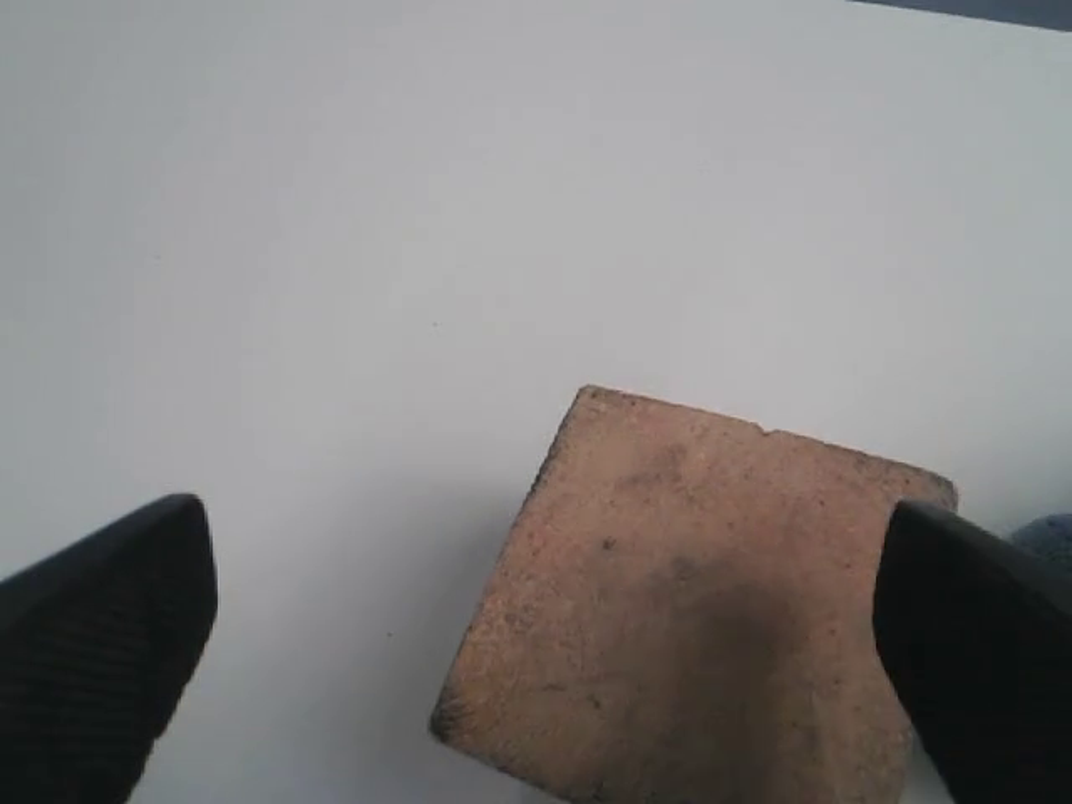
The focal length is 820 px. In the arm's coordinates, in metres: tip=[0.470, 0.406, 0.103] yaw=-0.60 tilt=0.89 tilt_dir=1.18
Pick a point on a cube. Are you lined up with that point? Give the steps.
Cube: at (685, 620)
Where the gripper would land, going straight down: (577, 637)
Offset right in the image ≈ 0.019 m
Offset up in the image ≈ 0.003 m
Image right, in the arm's axes = (cos(yaw), sin(yaw)) = (cos(-0.60), sin(-0.60)) = (0.825, -0.565)
Image up, in the arm's axes = (-sin(yaw), cos(yaw)) = (0.565, 0.825)
Move = offset right × image right + offset up × image up = 0.019 × (0.825, -0.565) + 0.003 × (0.565, 0.825) = (0.017, -0.008) m
Target = tip + move = (0.470, 0.406) + (0.017, -0.008) = (0.487, 0.398) m
Distance to move = √(0.017² + (-0.008)²) = 0.019 m
Lined up (within 0.02 m)? 0.019 < 0.02, so yes
